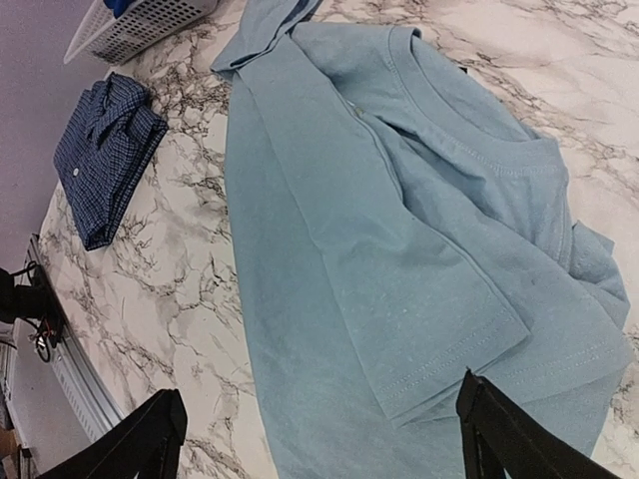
The 3D distance between pixel (187,71) and pixel (443,400) comes to 466 millimetres.
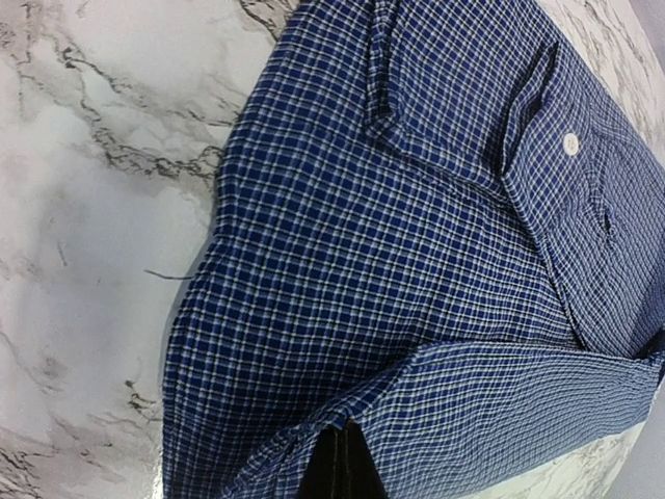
The 3D distance between pixel (333,389) and pixel (101,151) comes to 131 millimetres.
